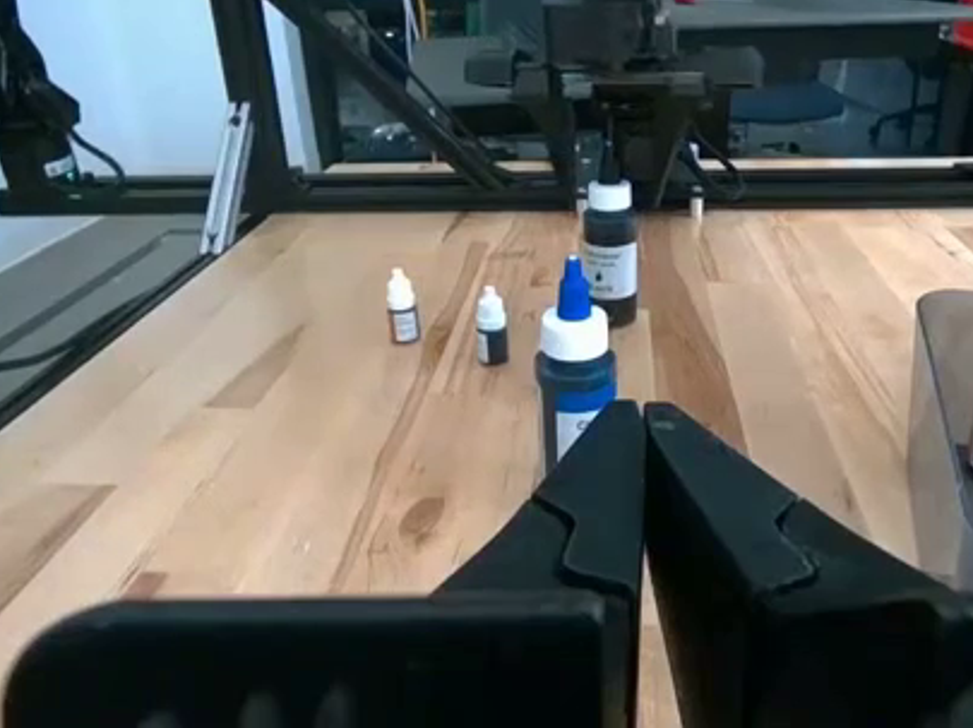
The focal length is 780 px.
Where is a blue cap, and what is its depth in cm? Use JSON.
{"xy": [572, 308], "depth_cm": 31.3}
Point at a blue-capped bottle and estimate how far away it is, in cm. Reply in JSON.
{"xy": [572, 364], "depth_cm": 31.4}
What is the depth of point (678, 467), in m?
0.082
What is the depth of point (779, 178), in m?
0.781
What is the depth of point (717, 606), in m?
0.068
